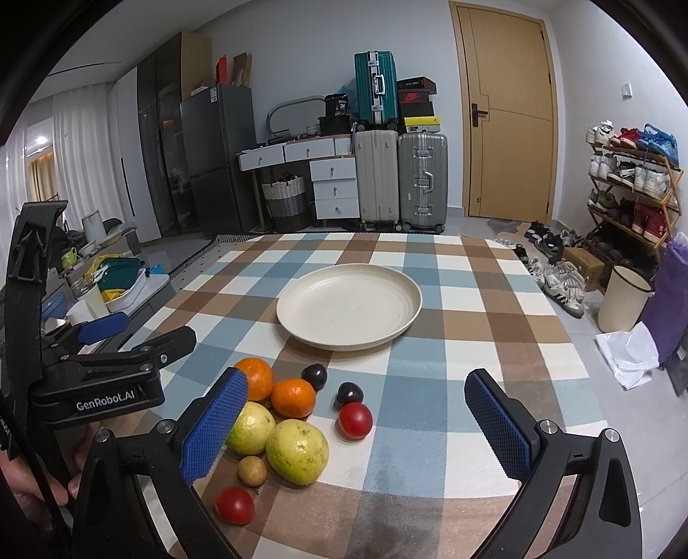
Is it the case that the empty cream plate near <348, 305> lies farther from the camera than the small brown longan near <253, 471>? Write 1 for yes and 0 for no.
1

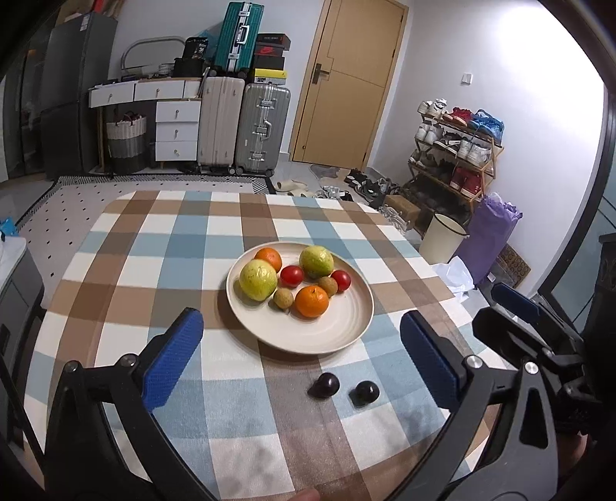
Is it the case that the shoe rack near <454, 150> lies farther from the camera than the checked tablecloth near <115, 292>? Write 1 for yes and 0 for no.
1

